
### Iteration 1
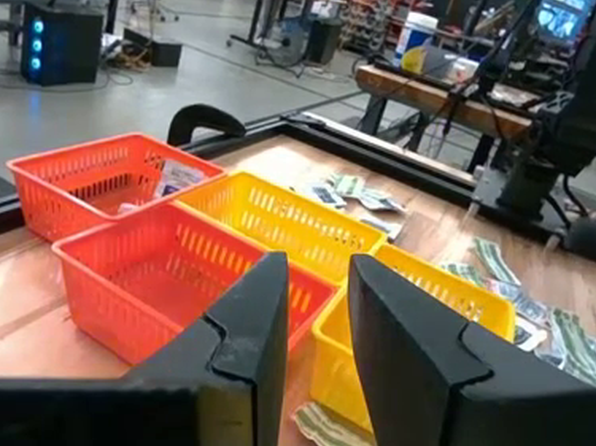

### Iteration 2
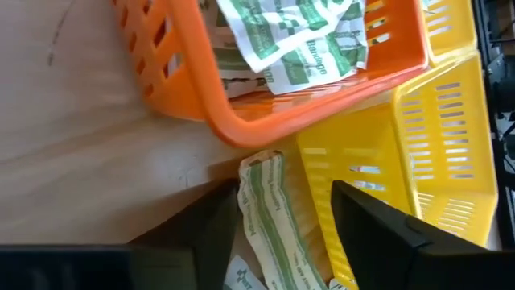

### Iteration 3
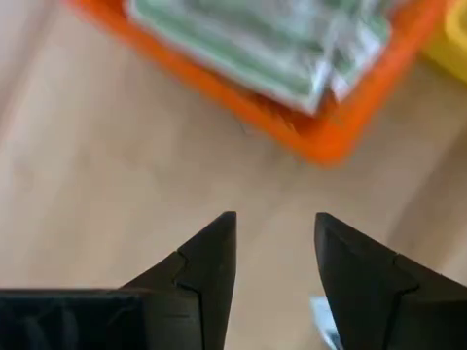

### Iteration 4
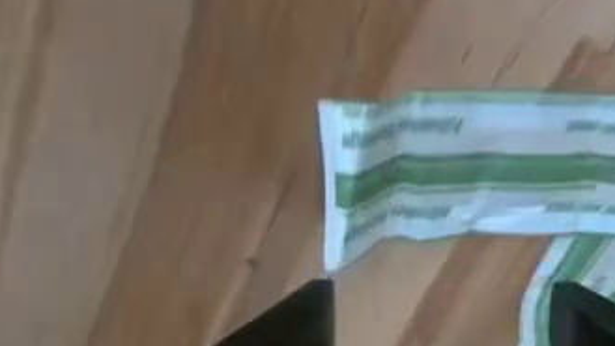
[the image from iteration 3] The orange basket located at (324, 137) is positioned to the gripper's right.
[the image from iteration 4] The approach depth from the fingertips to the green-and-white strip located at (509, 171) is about 31 millimetres.
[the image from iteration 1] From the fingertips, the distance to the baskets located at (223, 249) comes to 282 millimetres.
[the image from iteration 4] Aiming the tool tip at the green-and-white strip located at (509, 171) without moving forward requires 15 millimetres right and 19 millimetres up.
